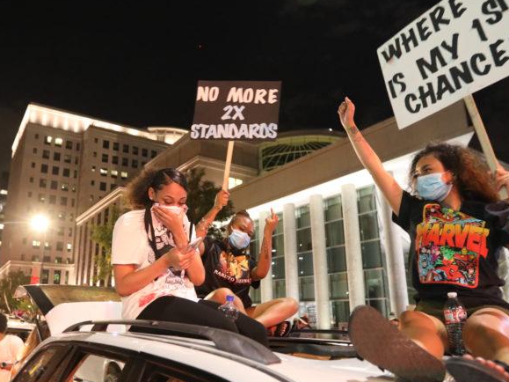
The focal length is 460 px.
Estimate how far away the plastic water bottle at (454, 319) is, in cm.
226.6
